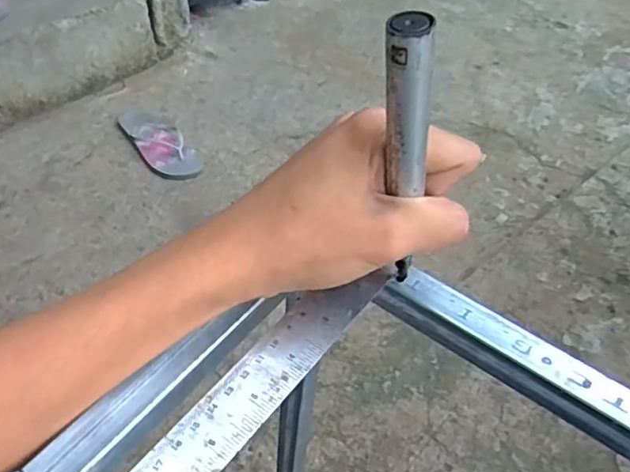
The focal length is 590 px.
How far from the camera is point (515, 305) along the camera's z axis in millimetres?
1045

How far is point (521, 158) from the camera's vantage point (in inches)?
50.99

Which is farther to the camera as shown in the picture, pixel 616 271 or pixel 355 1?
pixel 355 1

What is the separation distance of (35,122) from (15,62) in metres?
0.130

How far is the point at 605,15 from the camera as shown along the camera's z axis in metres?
1.658

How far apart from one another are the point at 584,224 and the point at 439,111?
1.360 ft

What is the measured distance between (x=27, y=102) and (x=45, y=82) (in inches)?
2.24

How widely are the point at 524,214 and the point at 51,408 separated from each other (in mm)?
1097

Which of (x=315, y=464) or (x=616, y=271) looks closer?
(x=315, y=464)

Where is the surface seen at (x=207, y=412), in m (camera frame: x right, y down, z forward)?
(-0.043, 0.071, 0.235)

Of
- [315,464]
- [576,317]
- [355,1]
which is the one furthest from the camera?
[355,1]

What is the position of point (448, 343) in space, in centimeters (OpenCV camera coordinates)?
(6.4, 5.2, 28.8)

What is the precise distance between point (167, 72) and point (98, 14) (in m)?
0.204

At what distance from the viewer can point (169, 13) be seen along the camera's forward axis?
1.380 meters

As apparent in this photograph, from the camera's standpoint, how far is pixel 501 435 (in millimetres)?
880

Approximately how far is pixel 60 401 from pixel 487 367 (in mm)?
188

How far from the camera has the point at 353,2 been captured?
167.3cm

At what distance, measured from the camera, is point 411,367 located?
944 mm

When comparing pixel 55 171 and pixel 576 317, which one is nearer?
pixel 576 317

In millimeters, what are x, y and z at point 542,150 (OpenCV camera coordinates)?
(489, -182, 1309)

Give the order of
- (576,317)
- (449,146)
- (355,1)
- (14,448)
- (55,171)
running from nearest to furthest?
(14,448), (449,146), (576,317), (55,171), (355,1)

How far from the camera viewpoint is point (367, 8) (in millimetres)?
1659

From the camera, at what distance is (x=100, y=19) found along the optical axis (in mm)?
1274
